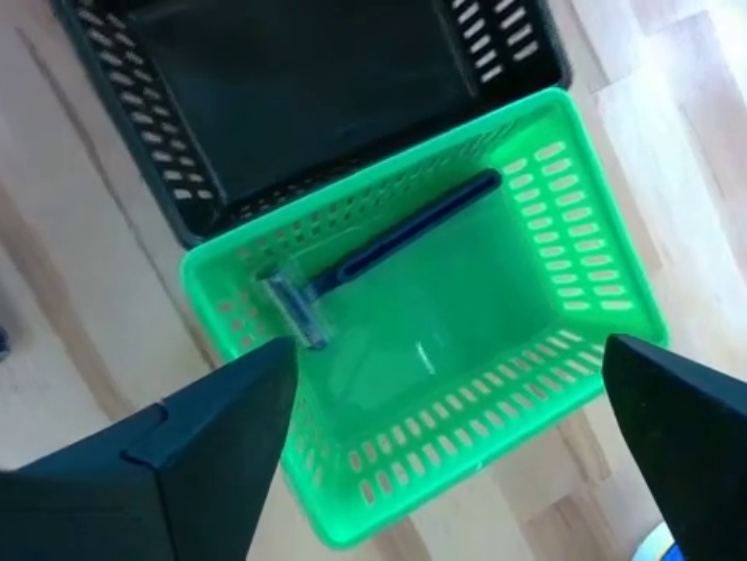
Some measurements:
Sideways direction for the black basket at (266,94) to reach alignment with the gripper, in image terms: right.
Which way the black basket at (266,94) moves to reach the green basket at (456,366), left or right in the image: right.
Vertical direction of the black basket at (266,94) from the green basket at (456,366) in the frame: up
